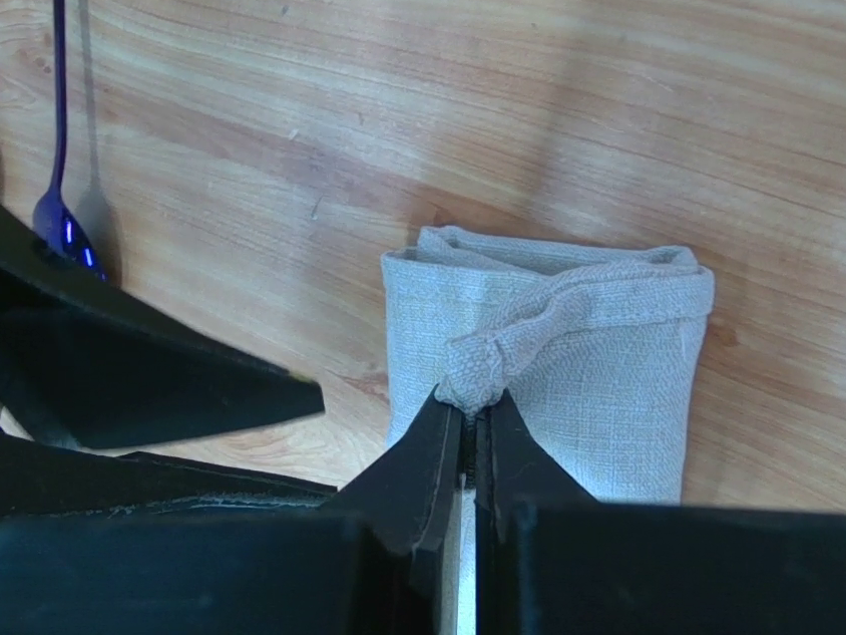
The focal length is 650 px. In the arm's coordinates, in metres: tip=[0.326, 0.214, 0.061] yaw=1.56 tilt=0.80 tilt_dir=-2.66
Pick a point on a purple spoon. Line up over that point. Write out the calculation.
Purple spoon: pixel (67, 232)
Going straight down, the gripper lands at: (536, 353)
Error right in the picture: about -0.193 m
Error up in the picture: about 0.033 m
Picture right, in the arm's axes = (cos(yaw), sin(yaw)) = (cos(1.56), sin(1.56)) = (0.011, 1.000)
Picture up, in the arm's axes = (-sin(yaw), cos(yaw)) = (-1.000, 0.011)
Move = error right * picture right + error up * picture up = -0.193 * (0.011, 1.000) + 0.033 * (-1.000, 0.011) = (-0.035, -0.193) m
Goal = tip + move = (0.326, 0.214) + (-0.035, -0.193) = (0.291, 0.021) m
Distance to move = sqrt((-0.035)^2 + (-0.193)^2) = 0.196 m
Lined up before the move (within 0.02 m)? 0.196 >= 0.02, so no
